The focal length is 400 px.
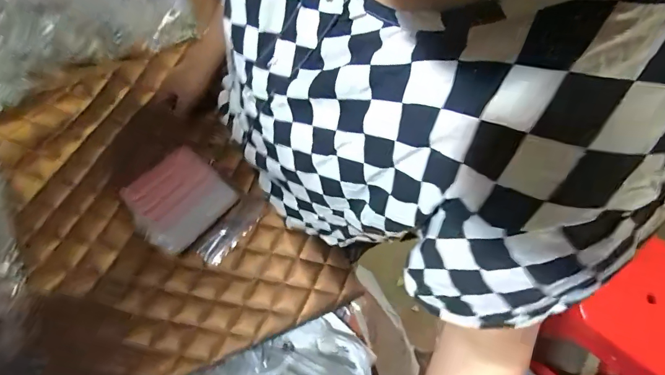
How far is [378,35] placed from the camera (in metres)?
0.229

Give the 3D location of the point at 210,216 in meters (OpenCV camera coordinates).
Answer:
(-0.188, 0.044, 0.615)

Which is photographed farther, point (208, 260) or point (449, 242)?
point (208, 260)

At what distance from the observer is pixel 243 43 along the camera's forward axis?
1.134 ft

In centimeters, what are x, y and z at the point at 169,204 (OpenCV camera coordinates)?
(-24.6, 2.6, 60.5)

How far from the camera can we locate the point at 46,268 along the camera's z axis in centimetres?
56.6

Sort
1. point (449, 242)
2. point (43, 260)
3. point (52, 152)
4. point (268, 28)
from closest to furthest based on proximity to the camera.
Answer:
point (449, 242) → point (268, 28) → point (43, 260) → point (52, 152)

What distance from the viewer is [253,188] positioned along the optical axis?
629 millimetres

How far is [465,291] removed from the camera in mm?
255

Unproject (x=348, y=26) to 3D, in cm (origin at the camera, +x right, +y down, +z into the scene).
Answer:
(1.0, -9.9, 24.8)

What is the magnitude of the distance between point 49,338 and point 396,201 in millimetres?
517

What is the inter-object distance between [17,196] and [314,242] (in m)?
0.452

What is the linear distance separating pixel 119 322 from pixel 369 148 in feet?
1.603

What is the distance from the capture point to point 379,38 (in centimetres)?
23.0

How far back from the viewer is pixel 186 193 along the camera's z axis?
0.615 meters

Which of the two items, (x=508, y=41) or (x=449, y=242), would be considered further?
(x=449, y=242)

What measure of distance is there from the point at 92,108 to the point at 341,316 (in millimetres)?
534

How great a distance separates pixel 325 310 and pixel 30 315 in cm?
39.7

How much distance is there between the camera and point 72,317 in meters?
0.547

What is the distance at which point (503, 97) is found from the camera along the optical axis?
18.1 cm

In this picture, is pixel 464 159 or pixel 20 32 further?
pixel 20 32

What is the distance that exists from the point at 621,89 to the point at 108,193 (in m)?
0.655

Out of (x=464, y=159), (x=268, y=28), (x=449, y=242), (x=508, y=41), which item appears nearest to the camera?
(x=508, y=41)
